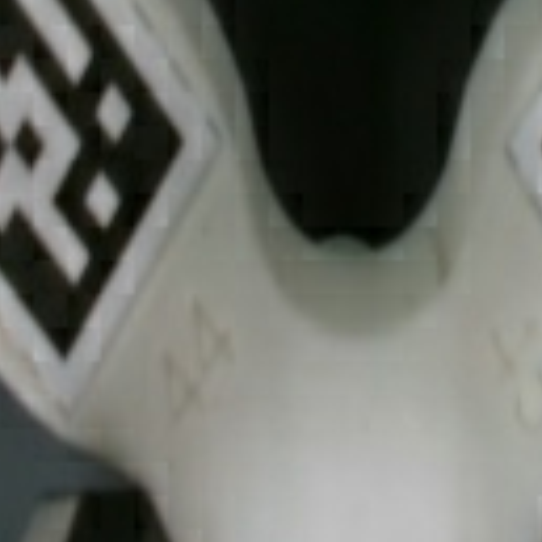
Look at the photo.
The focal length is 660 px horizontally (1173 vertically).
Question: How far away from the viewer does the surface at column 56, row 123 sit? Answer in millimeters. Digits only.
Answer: 71

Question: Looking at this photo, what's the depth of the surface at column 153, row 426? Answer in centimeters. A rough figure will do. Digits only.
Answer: 8

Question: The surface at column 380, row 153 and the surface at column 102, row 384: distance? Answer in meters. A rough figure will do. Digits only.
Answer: 0.05

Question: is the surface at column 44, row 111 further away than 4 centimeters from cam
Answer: yep

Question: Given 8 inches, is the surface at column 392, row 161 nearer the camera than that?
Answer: yep

